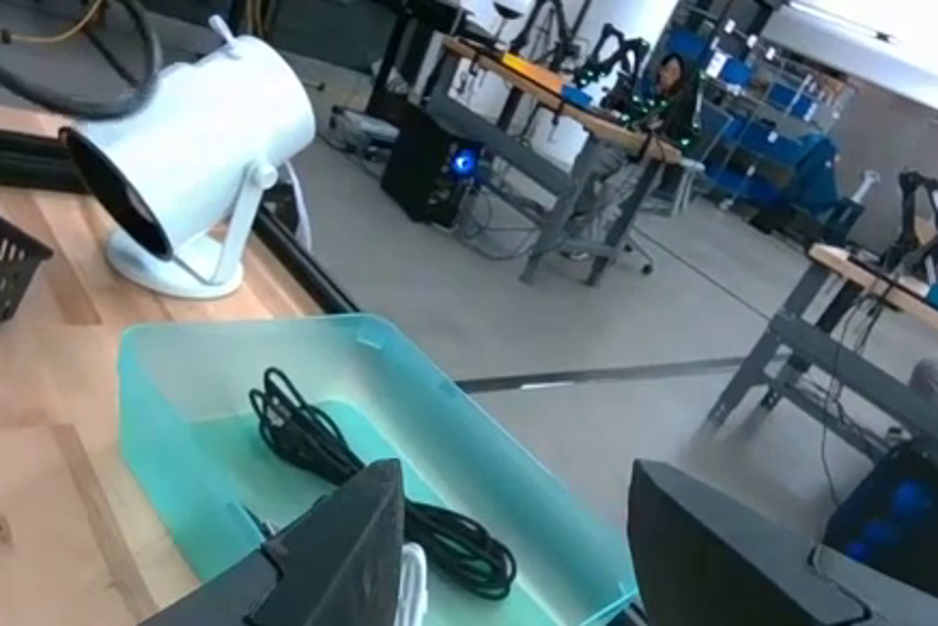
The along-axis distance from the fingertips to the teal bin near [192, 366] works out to twenty-seven centimetres.
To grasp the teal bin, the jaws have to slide left.
